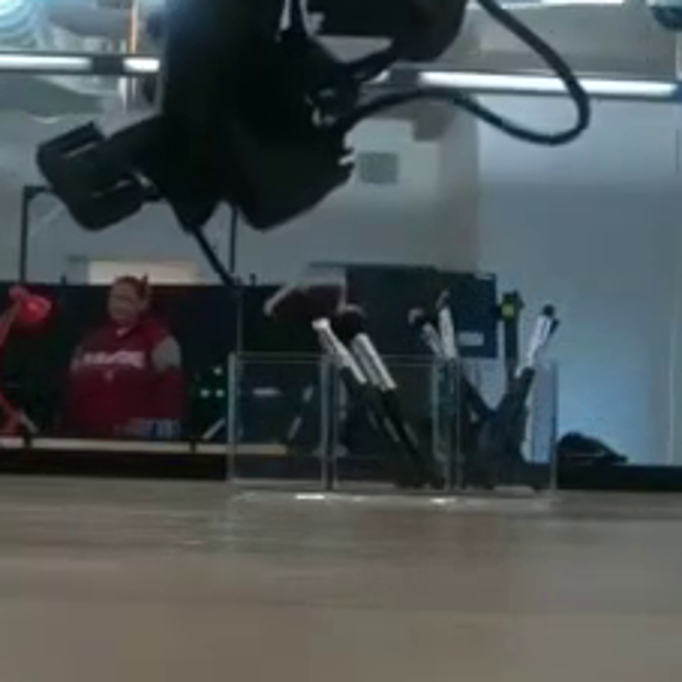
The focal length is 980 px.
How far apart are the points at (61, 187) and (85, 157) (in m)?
0.02
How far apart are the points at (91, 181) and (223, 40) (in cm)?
9.3
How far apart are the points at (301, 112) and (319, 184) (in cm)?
3.9
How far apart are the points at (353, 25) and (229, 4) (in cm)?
5.8
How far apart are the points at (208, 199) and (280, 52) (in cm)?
12.0
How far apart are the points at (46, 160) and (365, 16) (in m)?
0.17
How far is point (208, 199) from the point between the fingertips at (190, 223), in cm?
2.8
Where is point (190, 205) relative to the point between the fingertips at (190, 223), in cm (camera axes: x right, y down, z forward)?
0.1, -0.6, -3.8
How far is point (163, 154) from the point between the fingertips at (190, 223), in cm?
8.5
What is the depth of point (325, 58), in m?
0.55
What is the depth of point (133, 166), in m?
0.49
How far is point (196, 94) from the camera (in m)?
0.48
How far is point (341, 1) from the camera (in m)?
0.43
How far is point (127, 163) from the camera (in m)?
0.49
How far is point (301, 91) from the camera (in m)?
0.54
